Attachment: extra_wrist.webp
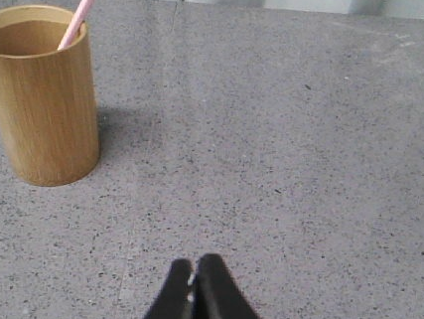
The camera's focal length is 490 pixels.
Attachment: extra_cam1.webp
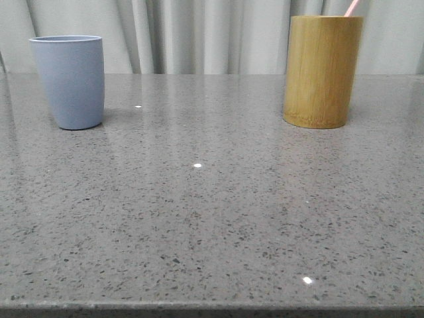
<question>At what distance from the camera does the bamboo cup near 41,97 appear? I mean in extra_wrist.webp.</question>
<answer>13.8 in</answer>
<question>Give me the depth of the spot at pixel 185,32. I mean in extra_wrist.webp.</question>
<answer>24.8 in</answer>
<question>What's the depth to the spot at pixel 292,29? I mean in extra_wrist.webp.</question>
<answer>25.8 in</answer>
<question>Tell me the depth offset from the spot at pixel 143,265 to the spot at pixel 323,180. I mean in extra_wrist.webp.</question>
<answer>3.3 in</answer>
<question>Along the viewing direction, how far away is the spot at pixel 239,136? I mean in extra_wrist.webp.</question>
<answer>19.2 in</answer>
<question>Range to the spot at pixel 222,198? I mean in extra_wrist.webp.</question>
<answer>16.6 in</answer>
